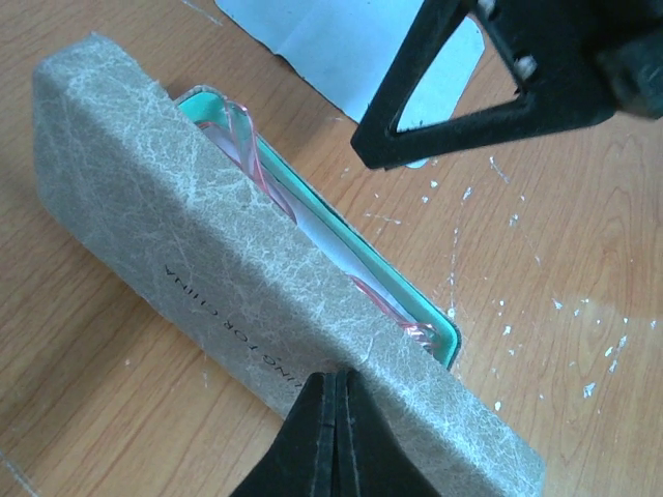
Q1. Depth estimate for pixel 311,125, please.
(1) 12.3 cm
(2) 20.1 cm
A1. (2)

Q2. What is the distance between the camera and pixel 55,205?
(1) 19.6 cm
(2) 12.1 cm
A2. (2)

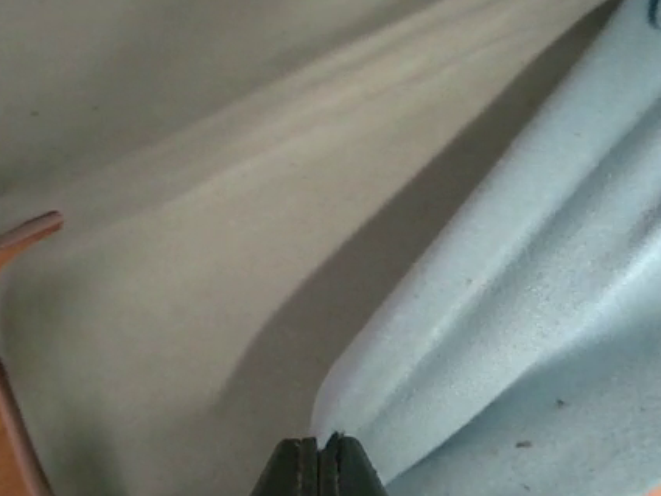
Q3. Depth estimate for pixel 398,471, please.
(1) 10.1 cm
(2) 21.8 cm
A3. (1)

Q4. What is the distance between the camera and pixel 22,305?
(1) 3.2 cm
(2) 6.3 cm
(3) 12.3 cm
(4) 24.3 cm
A4. (3)

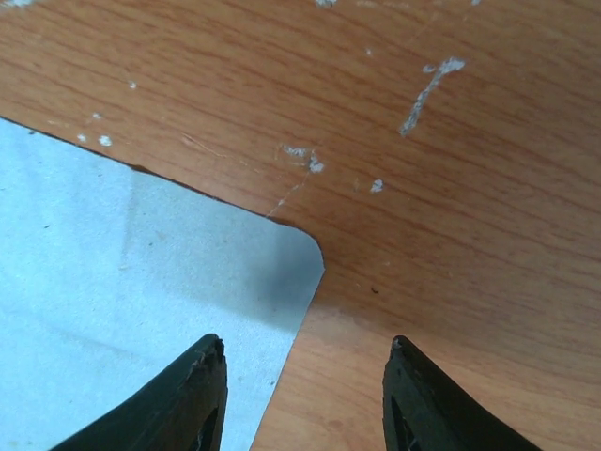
Q5. Depth estimate for pixel 419,48, please.
(1) 8.3 cm
(2) 14.9 cm
(3) 2.6 cm
(4) 4.7 cm
A5. (1)

Q6. What is the distance between the camera and pixel 132,269?
(1) 11.1 cm
(2) 16.5 cm
A6. (1)

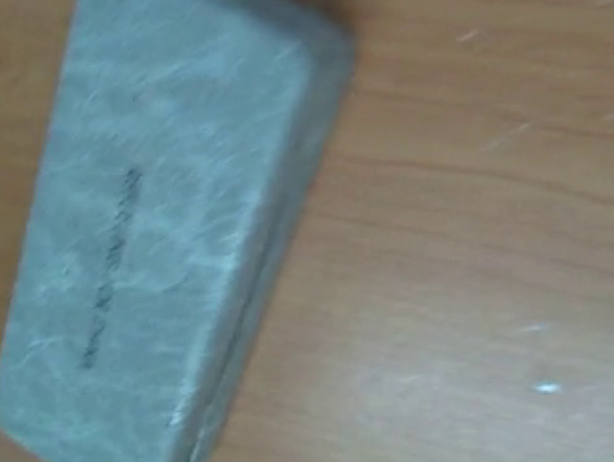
Q7. Depth estimate for pixel 589,110, please.
(1) 132.9 cm
(2) 18.9 cm
(3) 36.2 cm
(4) 69.4 cm
A7. (2)

Q8. What is the distance between the camera and pixel 533,371?
(1) 31.0 cm
(2) 21.5 cm
A8. (2)

